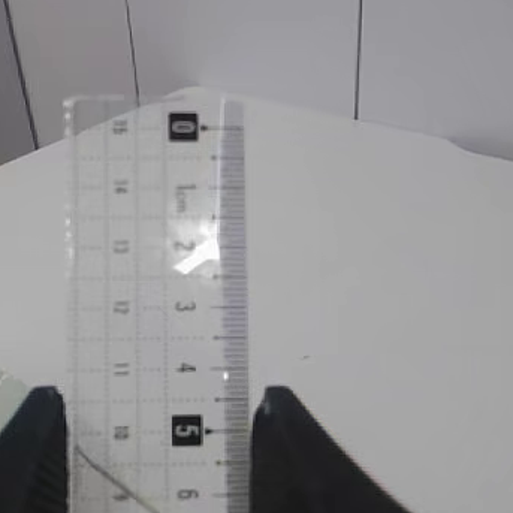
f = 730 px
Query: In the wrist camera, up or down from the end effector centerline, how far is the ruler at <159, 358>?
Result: up: 7 mm
